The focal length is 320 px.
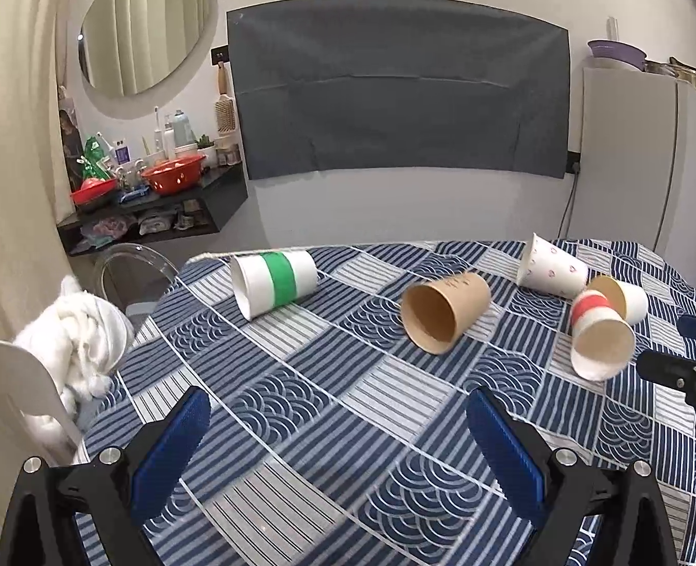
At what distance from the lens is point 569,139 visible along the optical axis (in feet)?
2.94

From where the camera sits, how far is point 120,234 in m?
0.80

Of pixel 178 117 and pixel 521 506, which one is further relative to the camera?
pixel 178 117

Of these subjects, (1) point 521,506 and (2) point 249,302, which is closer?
(1) point 521,506

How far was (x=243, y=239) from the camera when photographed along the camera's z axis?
112.6 centimetres

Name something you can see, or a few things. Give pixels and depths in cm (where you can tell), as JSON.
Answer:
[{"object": "cluttered shelf", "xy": [150, 189]}, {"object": "blue patterned tablecloth", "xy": [317, 460], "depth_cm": 21.2}, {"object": "plain white cup", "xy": [622, 297]}, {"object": "white chair", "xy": [12, 377]}, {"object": "heart-print cup", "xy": [553, 272], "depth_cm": 34.4}, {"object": "red-banded cup", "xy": [599, 337], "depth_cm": 24.1}]

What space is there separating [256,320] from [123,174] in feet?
2.99

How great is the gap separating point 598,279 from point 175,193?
2.873 feet

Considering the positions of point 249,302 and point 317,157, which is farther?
point 317,157

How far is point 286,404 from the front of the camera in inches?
10.16

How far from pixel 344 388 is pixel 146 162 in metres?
1.03

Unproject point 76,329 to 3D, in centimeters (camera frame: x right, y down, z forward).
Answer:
(-65.2, 10.2, 55.6)

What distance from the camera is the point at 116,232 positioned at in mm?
792

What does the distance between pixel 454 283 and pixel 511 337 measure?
0.315ft

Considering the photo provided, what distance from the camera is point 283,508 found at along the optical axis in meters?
0.18

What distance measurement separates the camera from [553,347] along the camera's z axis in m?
0.29

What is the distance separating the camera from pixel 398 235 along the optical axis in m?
1.11

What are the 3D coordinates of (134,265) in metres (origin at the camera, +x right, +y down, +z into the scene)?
(-0.891, -0.084, 1.123)
